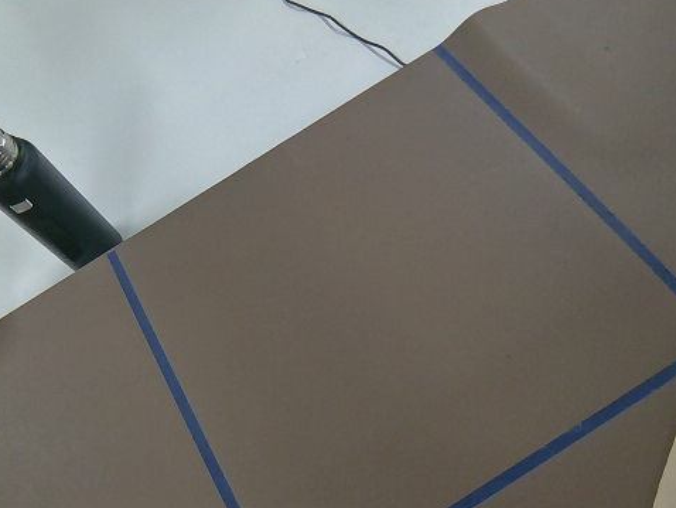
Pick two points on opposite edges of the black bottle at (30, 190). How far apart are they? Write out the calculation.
True size ≈ 6.6 cm
Edge pixels: (7, 214), (54, 167)
Size in pixels = √((54 - 7)² + (214 - 167)²) = 66 px
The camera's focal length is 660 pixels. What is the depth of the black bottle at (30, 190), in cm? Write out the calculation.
Distance from the camera = focal length · true size / size in pixels = 660 · 6.6 / 66 = 66.0 cm
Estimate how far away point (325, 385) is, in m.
0.567
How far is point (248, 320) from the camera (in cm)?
61.0
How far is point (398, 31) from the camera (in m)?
0.844
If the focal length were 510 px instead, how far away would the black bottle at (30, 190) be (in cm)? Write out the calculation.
Distance from the camera = focal length · true size / size in pixels = 510 · 6.6 / 66 = 51.0 cm
